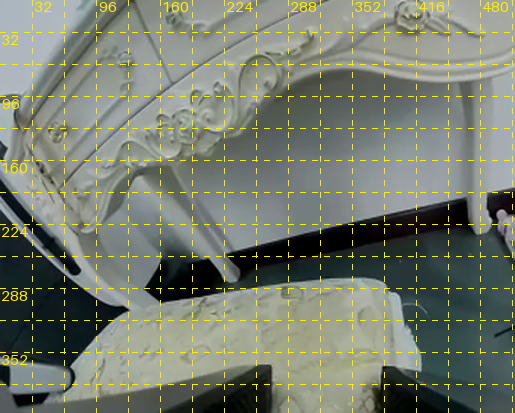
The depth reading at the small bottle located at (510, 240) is 16.7in.
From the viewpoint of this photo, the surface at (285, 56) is 8.5in away.
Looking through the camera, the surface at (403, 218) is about 26.6in away.
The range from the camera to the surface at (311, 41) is 7.9in.
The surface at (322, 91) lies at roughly 23.4in from the camera.
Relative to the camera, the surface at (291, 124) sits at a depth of 26.4in.
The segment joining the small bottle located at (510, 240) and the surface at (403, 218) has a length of 13.8in.
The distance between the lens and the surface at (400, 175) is 24.6in.
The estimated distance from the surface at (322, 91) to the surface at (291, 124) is 4.9in.
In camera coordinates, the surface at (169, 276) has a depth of 35.6in.
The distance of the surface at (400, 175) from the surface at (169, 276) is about 35.1in.
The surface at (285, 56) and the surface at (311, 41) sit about 1.1in from each other.
